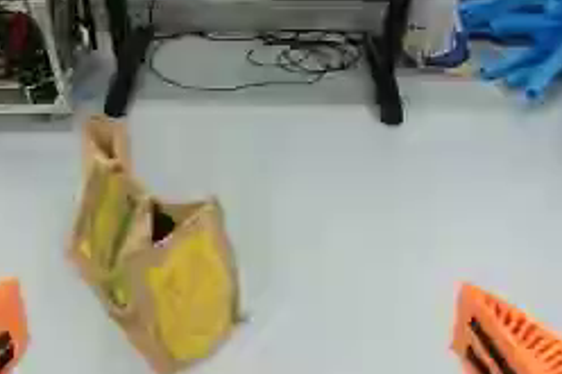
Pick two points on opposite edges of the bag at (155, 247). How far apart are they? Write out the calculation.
Real size ≈ 51.0 cm
Opposite edges: (84, 152), (225, 341)
Apparent size = sqrt((225 - 84)^2 + (341 - 152)^2) = 236 px
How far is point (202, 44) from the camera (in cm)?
205.2
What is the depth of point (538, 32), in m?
1.957
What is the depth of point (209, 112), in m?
1.730
